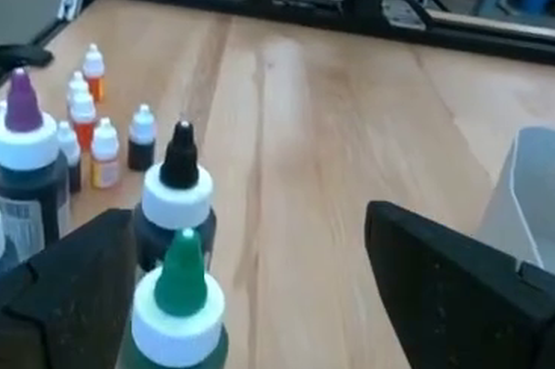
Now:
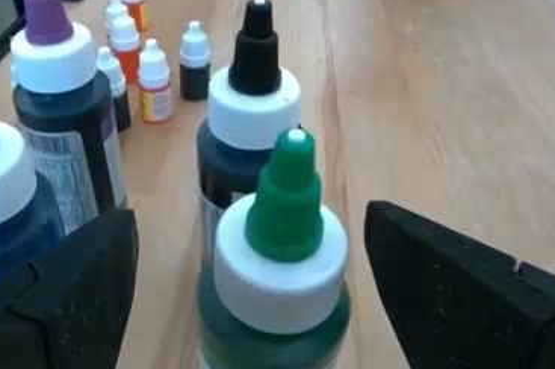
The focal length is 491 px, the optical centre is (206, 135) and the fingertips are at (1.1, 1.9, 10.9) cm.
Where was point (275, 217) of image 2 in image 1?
[173, 285]
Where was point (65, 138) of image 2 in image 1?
[27, 205]
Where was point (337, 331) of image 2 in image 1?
[217, 367]
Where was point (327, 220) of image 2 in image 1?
[211, 288]
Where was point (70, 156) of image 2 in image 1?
[29, 220]
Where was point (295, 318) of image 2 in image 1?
[184, 356]
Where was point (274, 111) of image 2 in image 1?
[189, 203]
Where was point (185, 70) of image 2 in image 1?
[132, 145]
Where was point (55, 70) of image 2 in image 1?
[25, 152]
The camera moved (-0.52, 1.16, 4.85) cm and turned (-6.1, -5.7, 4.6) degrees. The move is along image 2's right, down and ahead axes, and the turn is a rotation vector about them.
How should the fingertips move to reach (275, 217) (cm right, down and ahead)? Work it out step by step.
Match in image 1: (173, 285)
Lens distortion: small
Without the rotation = (173, 285) rotated by (6.1, 5.7, -4.6) degrees = (232, 230)
Disparity in x = 232 − 275 = -43 px
Pixels from centre = 232 − 206 = 26 px
Depth = (focal length × move right − pixels from centre × move ahead) / disparity = (491 × (-0.52) − 26 × 4.85) / (-43) = (-255.32 − 126.1) / (-43) = -381.42 / (-43) = 8.9 cm
Right of the camera = (x − centre x) × depth / focal length = (275 − 206) × 8.9 / 491 = 1.3 cm
Down from the camera = (y − centre y) × depth / focal length = (217 − 135) × 8.9 / 491 = 1.5 cm
From the fingertips = (right, down, depth) − fingertips = (1.3, 1.5, 8.9) − (1.1, 1.9, 10.9) = (0.2, -0.4, -2.0) cm
Would the fingertips close on that exact spot? maybe
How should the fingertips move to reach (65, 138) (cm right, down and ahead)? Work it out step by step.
Match in image 1: (27, 205)
Lens distortion: small
Without the rotation = (27, 205) rotated by (6.1, 5.7, -4.6) degrees = (86, 163)
Disparity in y = 163 − 138 = 25 px
Pixels from centre = 163 − 135 = 28 px
Depth = (focal length × move down − pixels from centre × move ahead) / disparity = (491 × 1.16 − 28 × 4.85) / 25 = (569.56 − 135.8) / 25 = 433.76 / 25 = 17.4 cm
Right of the camera = (x − centre x) × depth / focal length = (65 − 206) × 17.4 / 491 = -5.0 cm
Down from the camera = (y − centre y) × depth / focal length = (138 − 135) × 17.4 / 491 = 0.1 cm
From the fingertips = (right, down, depth) − fingertips = (-5.0, 0.1, 17.4) − (1.1, 1.9, 10.9) = (-6.1, -1.8, 6.5) cm
Would the fingertips close on that exact spot? no
